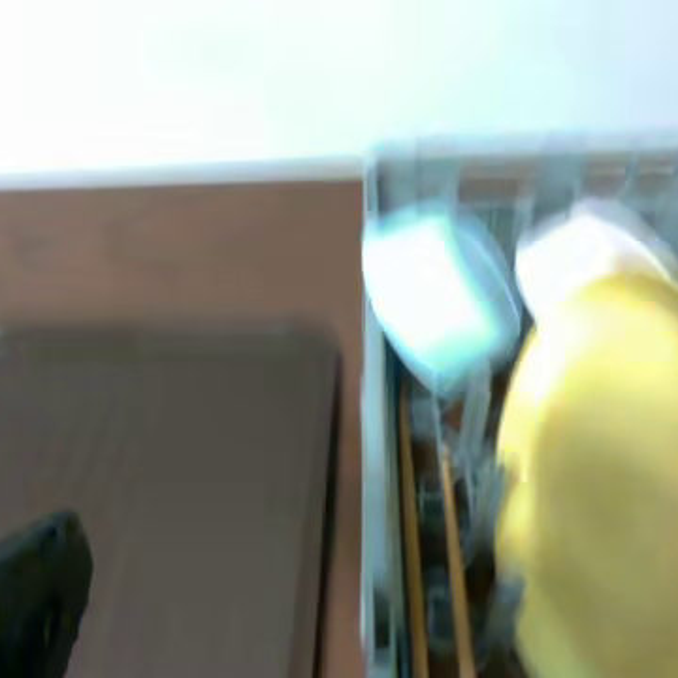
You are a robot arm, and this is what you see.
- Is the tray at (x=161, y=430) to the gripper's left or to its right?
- Left.
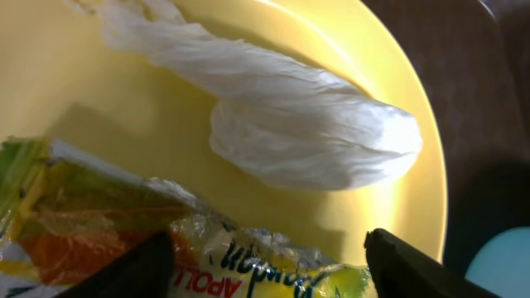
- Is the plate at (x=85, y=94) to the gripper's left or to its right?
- Left.
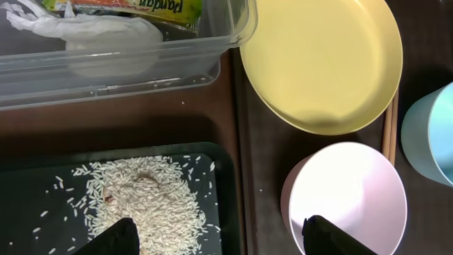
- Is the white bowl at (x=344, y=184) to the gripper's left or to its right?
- Right.
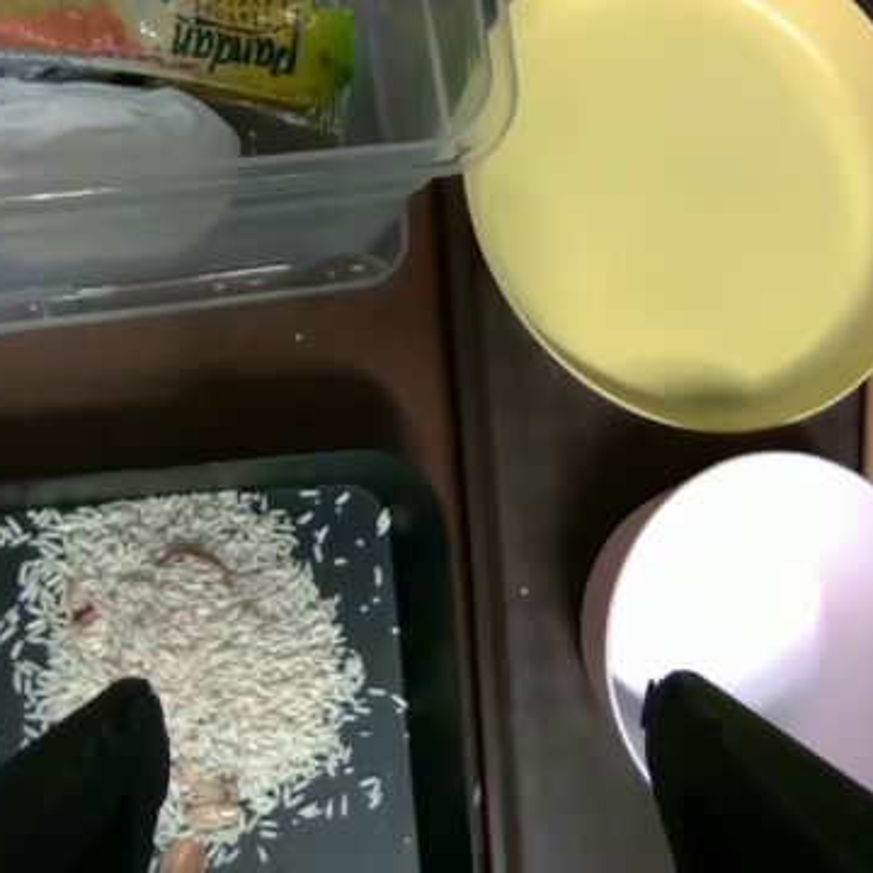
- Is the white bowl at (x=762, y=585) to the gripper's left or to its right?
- Right.
